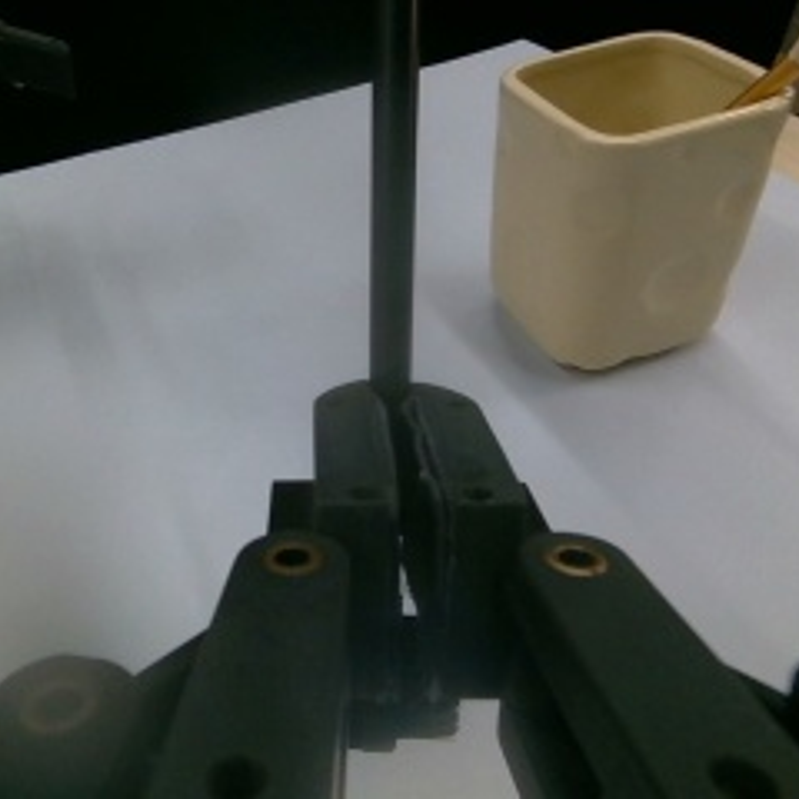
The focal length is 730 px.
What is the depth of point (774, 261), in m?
0.354
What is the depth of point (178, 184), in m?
0.487
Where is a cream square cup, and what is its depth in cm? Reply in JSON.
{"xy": [634, 168], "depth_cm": 24.1}
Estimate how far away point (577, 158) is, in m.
0.247
